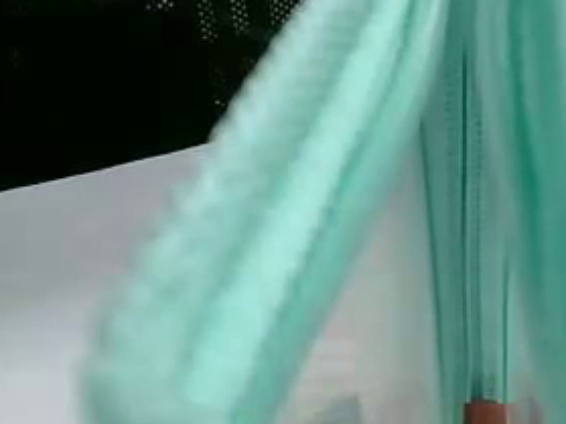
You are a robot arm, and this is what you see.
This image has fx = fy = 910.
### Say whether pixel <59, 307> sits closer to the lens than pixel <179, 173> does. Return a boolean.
true

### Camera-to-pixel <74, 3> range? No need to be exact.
about 57 cm

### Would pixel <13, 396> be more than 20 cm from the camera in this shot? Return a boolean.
true

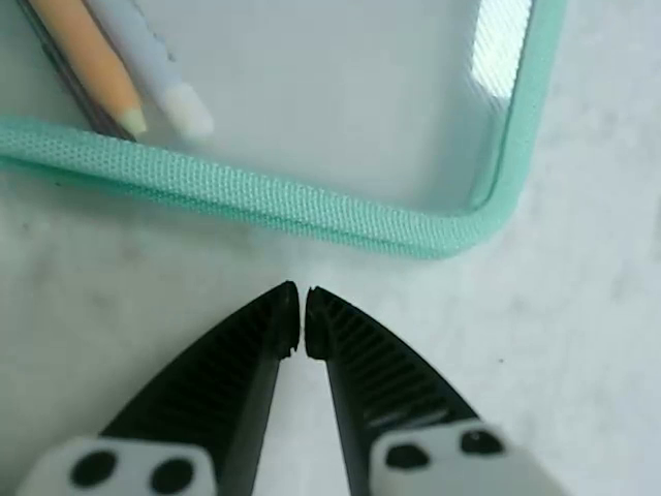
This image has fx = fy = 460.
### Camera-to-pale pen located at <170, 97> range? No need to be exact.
about 14 cm

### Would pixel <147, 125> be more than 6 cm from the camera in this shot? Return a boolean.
true

